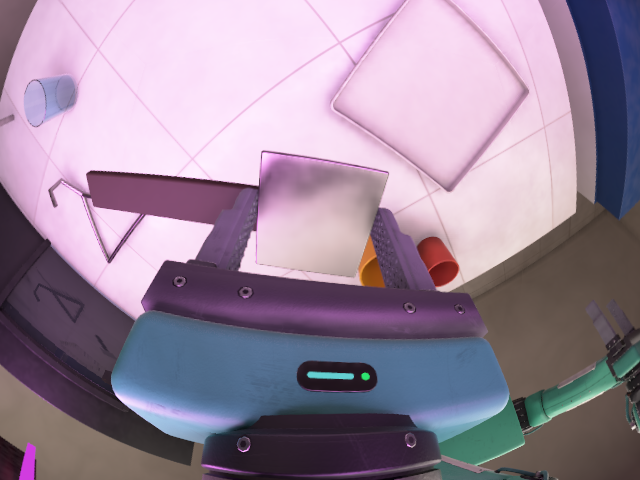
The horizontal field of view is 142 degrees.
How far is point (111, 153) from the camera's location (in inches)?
14.41

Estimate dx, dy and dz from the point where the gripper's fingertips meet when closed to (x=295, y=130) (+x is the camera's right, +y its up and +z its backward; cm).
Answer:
(-3.5, 15.0, -20.9)

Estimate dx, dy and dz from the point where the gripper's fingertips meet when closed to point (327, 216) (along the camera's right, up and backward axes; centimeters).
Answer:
(0.7, -0.4, 0.3)

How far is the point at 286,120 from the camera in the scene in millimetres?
362

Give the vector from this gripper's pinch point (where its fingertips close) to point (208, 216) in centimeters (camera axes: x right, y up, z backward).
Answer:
(-7.4, -0.2, -0.1)

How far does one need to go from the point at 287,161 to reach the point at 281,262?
0.075 meters

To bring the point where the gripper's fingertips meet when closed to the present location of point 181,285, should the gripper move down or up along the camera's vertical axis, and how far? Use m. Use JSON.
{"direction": "down", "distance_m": 0.032}

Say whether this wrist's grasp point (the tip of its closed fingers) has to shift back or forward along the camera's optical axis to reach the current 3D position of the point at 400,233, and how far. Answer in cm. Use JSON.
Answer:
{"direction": "back", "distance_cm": 2.6}

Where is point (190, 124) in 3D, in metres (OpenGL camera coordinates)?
(-0.210, 0.187, -0.355)

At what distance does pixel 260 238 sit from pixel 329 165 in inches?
2.68

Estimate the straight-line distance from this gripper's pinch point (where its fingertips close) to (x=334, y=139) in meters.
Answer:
0.260

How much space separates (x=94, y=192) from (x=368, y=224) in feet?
0.710

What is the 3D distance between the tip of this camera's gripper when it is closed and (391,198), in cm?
31.5

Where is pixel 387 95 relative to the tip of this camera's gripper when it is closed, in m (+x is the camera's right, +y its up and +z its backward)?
(0.103, 0.197, -0.172)

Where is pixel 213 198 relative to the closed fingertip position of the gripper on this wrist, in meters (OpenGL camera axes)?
(-0.067, 0.009, 0.007)

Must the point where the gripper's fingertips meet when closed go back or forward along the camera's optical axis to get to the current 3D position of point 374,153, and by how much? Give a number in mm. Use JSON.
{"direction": "forward", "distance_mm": 232}

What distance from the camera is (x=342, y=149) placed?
0.392 metres

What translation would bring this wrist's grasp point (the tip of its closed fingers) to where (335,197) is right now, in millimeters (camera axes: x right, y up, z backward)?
(12, 7, 11)

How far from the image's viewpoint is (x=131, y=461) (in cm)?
111.8

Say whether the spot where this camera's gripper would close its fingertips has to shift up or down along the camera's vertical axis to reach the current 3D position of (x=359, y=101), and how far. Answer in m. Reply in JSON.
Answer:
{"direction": "up", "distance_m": 0.186}
